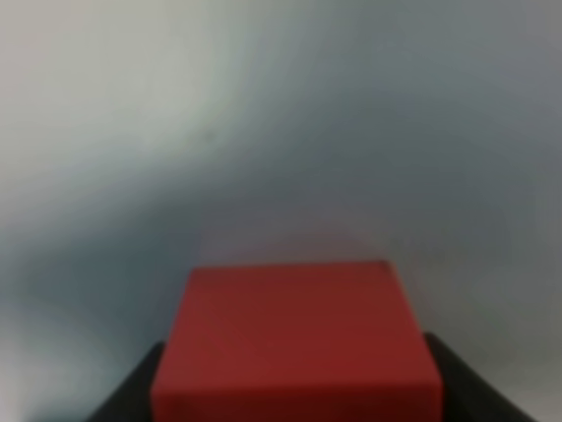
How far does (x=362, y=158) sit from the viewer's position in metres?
0.12

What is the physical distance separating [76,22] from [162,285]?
0.186 ft

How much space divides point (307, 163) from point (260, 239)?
0.02 metres

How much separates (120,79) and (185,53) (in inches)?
0.56

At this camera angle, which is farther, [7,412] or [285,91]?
[7,412]

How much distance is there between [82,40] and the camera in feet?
0.39

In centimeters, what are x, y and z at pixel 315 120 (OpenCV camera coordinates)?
(0.7, -1.8, 12.1)

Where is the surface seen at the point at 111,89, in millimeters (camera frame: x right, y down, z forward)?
(-34, -24, 122)

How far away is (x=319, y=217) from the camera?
0.419 ft

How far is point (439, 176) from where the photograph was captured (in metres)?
0.12

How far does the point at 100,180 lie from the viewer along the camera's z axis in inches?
5.02

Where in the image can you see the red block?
(297,354)

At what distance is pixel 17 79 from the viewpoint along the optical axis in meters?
0.12

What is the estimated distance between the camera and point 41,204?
13.0 centimetres

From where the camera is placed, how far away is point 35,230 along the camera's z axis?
0.13 metres

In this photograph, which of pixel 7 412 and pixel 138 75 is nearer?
pixel 138 75

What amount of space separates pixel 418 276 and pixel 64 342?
81 mm
